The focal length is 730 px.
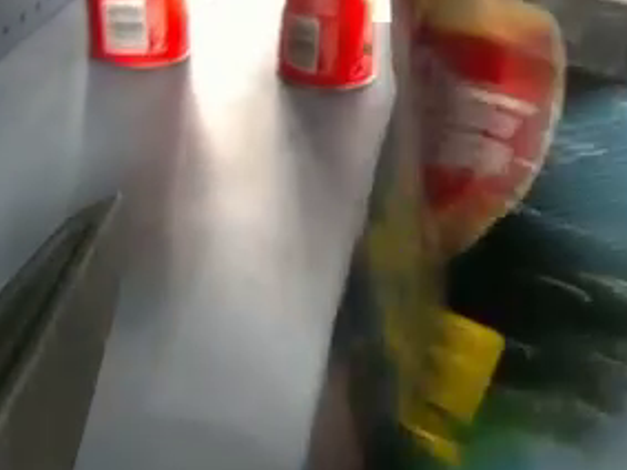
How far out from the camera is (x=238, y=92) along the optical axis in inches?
19.28

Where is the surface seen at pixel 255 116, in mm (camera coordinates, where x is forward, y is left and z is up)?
(459, 35, 74)

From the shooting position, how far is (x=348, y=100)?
1.603 feet

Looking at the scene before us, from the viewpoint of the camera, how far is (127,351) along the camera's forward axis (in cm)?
27.8

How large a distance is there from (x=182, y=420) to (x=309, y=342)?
61mm

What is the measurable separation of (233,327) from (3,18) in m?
0.32

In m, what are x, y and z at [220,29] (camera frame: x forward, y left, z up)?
(0.578, 0.072, 0.160)

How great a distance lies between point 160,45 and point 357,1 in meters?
0.14

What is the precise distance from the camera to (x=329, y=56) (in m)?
0.49

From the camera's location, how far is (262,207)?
37.2 cm

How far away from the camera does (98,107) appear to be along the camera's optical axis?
454mm

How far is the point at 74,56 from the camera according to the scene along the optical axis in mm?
515

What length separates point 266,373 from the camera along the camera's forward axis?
273mm

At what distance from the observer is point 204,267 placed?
1.066 ft

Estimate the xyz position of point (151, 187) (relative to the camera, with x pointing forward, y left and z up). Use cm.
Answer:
(38.0, 8.2, 2.4)
